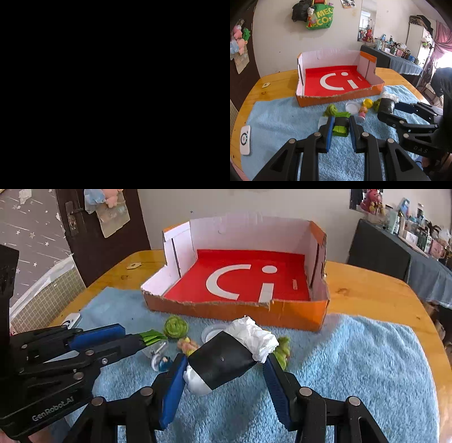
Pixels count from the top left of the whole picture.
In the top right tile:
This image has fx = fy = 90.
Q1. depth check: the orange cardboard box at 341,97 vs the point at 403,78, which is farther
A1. That would be the point at 403,78.

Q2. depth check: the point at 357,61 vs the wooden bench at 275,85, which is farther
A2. That would be the point at 357,61.

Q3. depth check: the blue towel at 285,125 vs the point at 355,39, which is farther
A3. That would be the point at 355,39.

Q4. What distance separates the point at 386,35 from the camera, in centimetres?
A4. Around 111.4 cm.

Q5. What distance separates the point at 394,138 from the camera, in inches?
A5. Estimated at 6.5 in.

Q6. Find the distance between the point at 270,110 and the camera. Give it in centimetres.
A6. Roughly 19.7 cm from the viewpoint.

